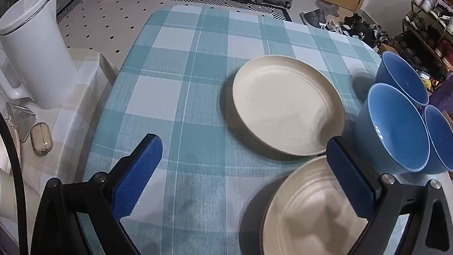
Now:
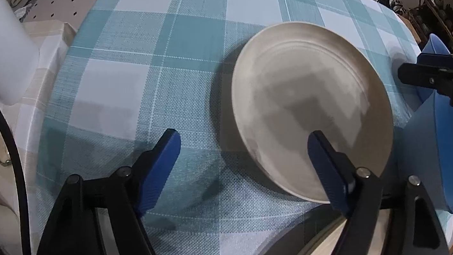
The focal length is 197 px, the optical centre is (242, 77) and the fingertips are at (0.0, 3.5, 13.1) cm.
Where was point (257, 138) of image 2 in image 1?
[251, 123]
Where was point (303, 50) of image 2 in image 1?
[278, 72]
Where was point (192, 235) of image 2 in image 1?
[208, 177]
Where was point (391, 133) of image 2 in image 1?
[343, 125]
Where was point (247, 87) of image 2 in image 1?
[241, 92]
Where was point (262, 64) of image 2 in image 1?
[251, 81]
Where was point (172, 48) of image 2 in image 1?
[195, 72]
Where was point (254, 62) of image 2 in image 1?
[246, 80]
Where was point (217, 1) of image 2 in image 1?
[221, 43]
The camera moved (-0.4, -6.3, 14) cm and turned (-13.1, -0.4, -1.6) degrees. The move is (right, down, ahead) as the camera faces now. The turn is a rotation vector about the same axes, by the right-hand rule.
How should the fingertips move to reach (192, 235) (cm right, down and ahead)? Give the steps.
Same point in image 1: (208, 177)
Lens distortion: too large to triangulate
Estimated depth ≈ 12.6 cm
Right of the camera ≈ -4.4 cm
Down from the camera ≈ 13.8 cm
Offset = (right, down, depth) − fingertips = (-4.4, 13.8, 12.6) − (0.0, 3.5, 13.1) = (-4.4, 10.3, -0.5) cm
Between the fingers? no
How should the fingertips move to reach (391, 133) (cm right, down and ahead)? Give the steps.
Same point in image 1: (343, 125)
Lens distortion: too large to triangulate
Estimated depth ≈ 19.7 cm
Right of the camera ≈ 19.7 cm
Down from the camera ≈ 7.4 cm
Offset = (right, down, depth) − fingertips = (19.7, 7.4, 19.7) − (0.0, 3.5, 13.1) = (19.7, 3.9, 6.6) cm
Between the fingers? no
